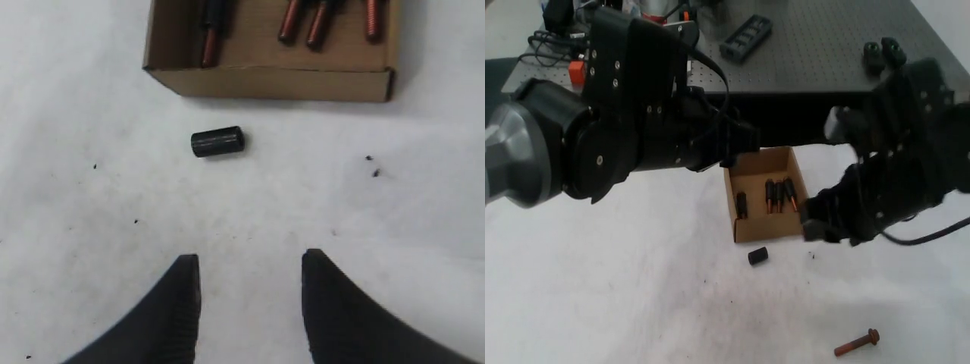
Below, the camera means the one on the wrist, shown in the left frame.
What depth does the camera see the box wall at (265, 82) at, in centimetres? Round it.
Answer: 23 centimetres
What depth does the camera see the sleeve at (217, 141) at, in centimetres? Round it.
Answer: 25 centimetres
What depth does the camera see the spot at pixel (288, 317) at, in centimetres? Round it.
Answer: 23 centimetres
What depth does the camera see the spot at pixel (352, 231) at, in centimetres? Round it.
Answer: 23 centimetres
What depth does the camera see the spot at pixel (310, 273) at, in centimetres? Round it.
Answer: 10 centimetres
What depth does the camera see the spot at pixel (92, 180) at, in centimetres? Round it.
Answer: 29 centimetres
